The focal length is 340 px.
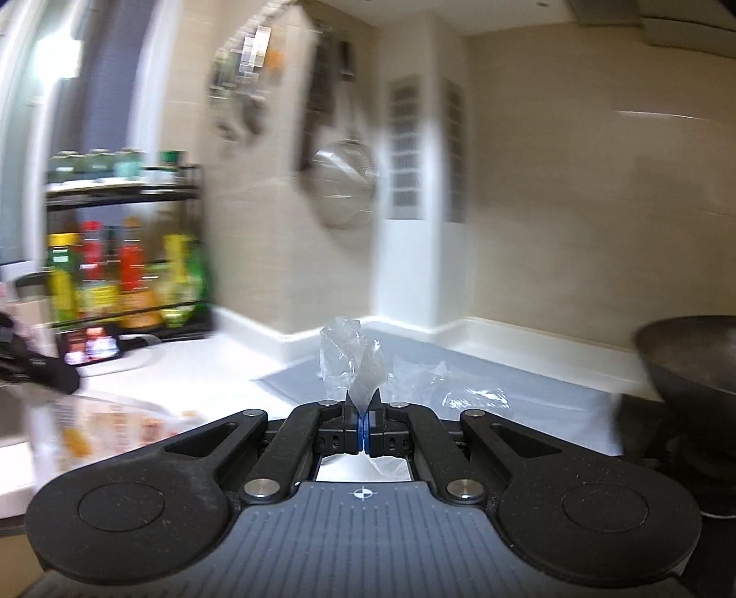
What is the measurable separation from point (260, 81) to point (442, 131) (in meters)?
0.37

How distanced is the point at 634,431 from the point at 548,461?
44.5 cm

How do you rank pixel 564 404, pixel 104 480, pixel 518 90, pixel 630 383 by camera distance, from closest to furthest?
1. pixel 104 480
2. pixel 564 404
3. pixel 630 383
4. pixel 518 90

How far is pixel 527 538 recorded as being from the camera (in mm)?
41

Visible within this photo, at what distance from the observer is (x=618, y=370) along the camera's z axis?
51.0 cm

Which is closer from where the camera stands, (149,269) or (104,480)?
(104,480)

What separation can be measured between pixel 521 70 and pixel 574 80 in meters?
0.12

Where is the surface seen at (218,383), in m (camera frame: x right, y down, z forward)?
(-0.243, 0.125, 0.515)

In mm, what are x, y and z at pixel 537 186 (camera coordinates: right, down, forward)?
(334, -238, 591)

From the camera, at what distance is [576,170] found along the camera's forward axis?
1.738ft

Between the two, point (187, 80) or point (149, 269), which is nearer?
point (149, 269)

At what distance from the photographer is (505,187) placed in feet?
2.09

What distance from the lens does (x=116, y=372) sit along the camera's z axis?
51.7cm

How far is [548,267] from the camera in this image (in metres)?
0.60

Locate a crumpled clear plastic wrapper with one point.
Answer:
(350, 359)

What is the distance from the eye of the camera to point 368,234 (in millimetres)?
692

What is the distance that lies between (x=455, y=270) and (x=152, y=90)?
99.1cm

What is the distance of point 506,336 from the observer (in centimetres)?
67.5
